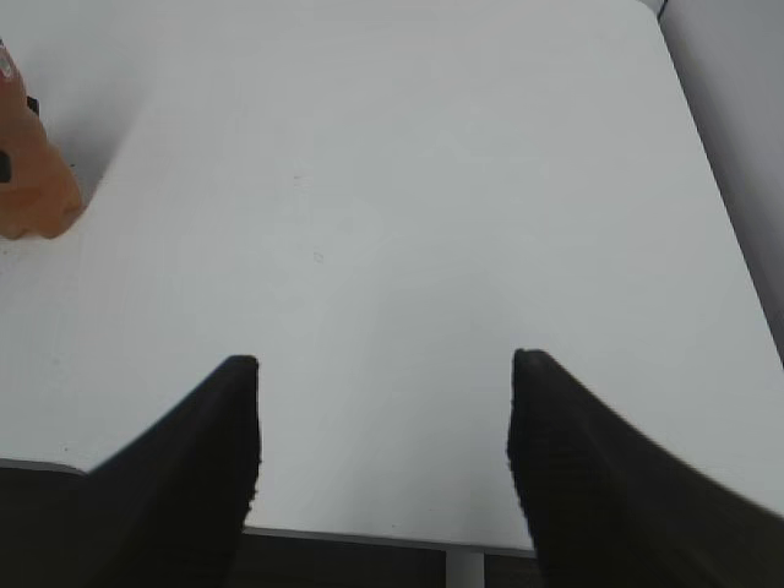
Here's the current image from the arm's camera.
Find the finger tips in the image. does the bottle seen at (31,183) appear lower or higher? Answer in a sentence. The bottle seen at (31,183) is higher in the image.
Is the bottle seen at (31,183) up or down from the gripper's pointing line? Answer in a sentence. In the gripper's own frame, pointing straight at the bottle seen at (31,183) requires the gripper to move down.
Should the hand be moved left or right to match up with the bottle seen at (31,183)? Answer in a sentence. To center on the bottle seen at (31,183), the arm must translate left.
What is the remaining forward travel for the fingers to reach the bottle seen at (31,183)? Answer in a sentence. The remaining forward travel before the fingers are even with the bottle seen at (31,183) is 281 mm.
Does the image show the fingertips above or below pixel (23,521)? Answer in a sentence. The fingertips appear above pixel (23,521) in the image.
